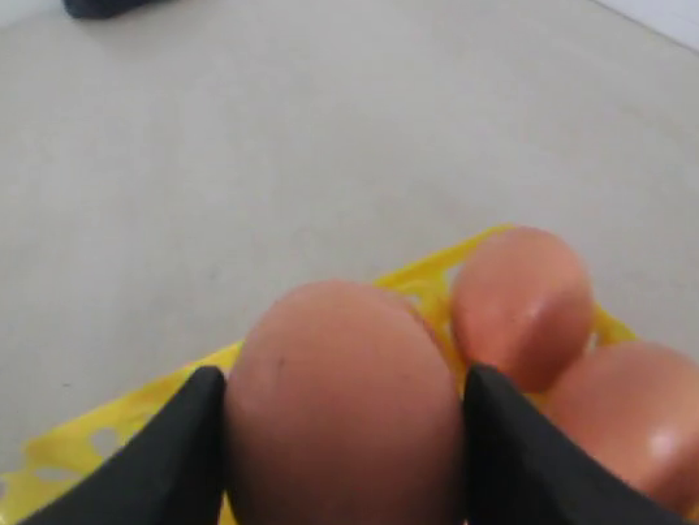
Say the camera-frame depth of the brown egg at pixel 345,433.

9.5 cm

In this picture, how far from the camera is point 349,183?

35.4 cm

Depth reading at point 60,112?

52.0 cm

